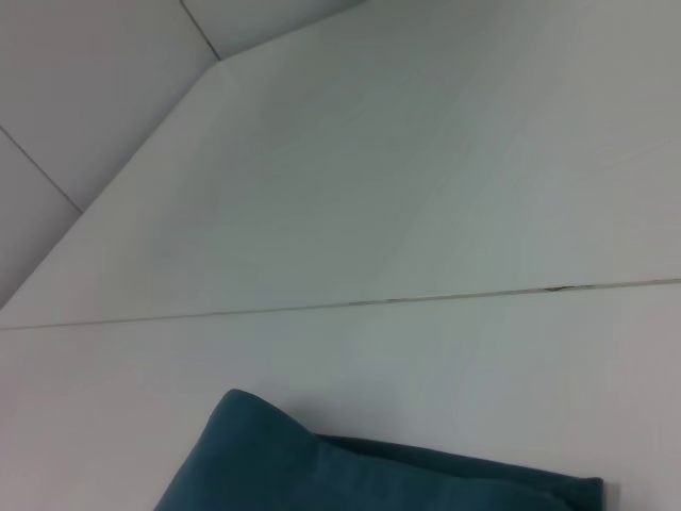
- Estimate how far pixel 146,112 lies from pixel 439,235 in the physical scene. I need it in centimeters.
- about 72.7 centimeters
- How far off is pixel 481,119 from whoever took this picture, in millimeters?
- about 557 millimeters
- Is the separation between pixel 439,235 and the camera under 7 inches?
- nope
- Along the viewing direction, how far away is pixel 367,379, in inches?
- about 15.8 inches
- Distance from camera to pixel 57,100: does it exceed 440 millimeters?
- yep
